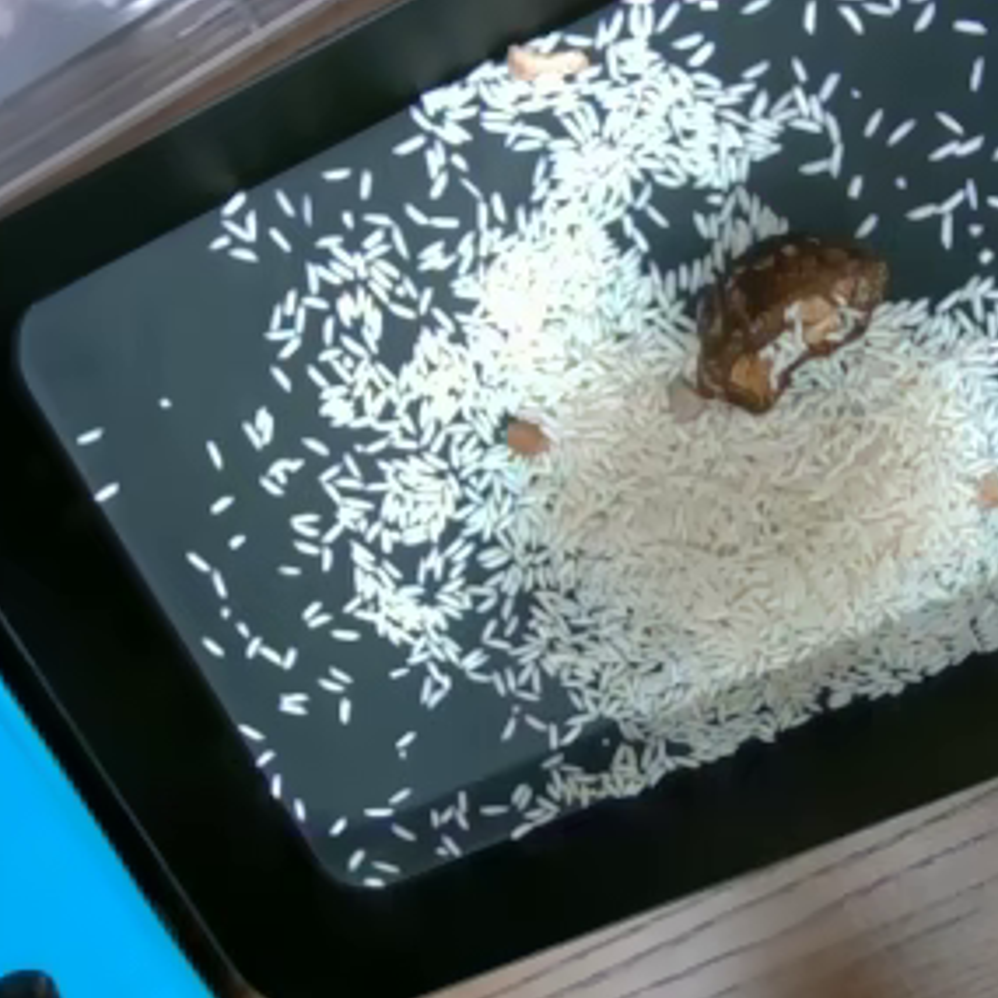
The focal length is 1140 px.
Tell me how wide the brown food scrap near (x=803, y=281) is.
I'd put it at 2.6 centimetres.

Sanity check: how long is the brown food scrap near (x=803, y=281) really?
It's about 4.2 centimetres long.

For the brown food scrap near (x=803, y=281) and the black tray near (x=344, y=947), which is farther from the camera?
It would be the black tray.

